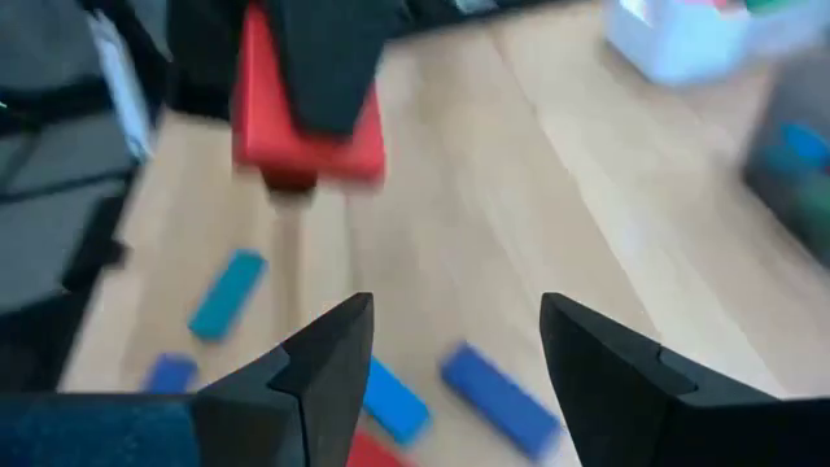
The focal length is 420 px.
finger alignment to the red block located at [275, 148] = left 1.4 in and up 1.7 in
